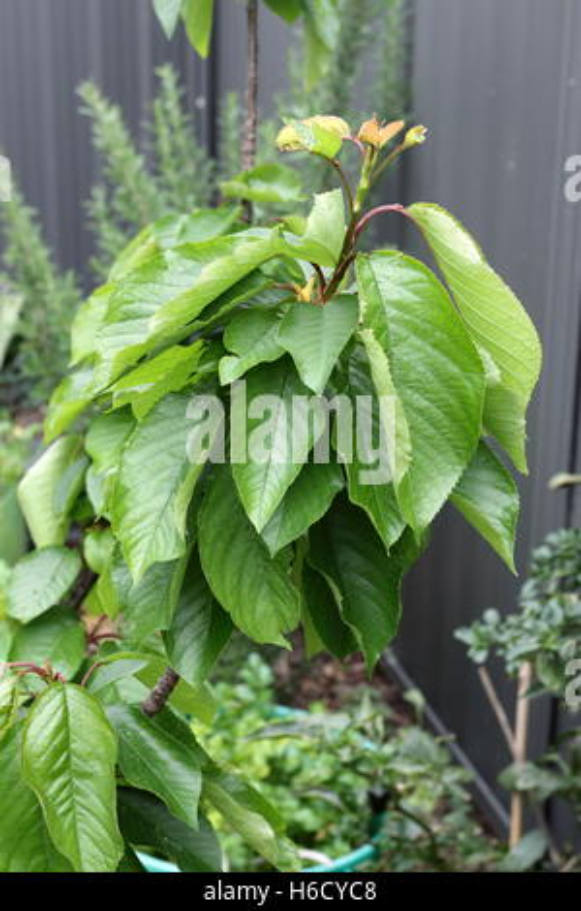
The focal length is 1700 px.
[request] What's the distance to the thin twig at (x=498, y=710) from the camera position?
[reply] 1.61 metres.
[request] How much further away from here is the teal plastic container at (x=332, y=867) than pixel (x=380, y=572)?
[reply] 0.51 metres.
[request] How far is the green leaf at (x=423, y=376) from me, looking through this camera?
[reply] 0.95 metres.
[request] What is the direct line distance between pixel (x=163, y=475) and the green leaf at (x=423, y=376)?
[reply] 0.16 metres.
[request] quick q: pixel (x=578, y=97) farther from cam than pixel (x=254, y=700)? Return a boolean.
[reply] False
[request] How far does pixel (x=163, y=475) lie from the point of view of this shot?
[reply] 0.99 metres.
